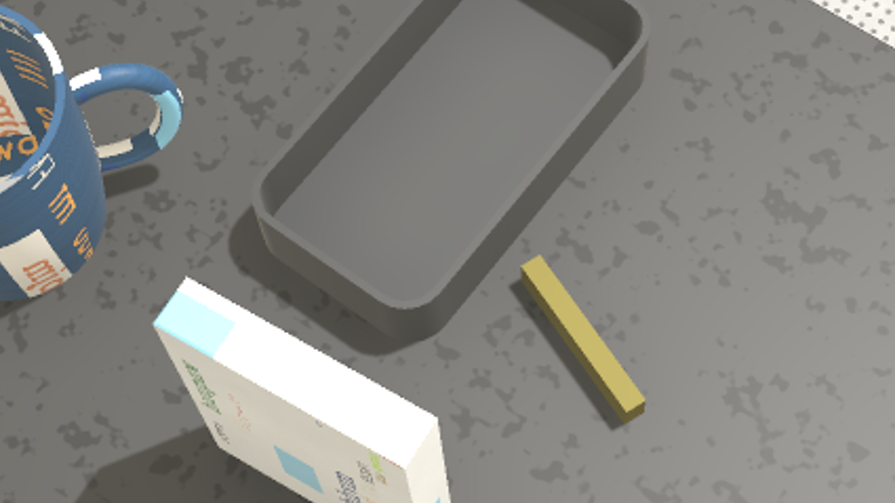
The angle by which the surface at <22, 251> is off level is 86 degrees.
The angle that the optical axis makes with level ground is 65 degrees.
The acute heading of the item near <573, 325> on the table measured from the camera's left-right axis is 58 degrees.
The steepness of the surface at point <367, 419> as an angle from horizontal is 0 degrees.
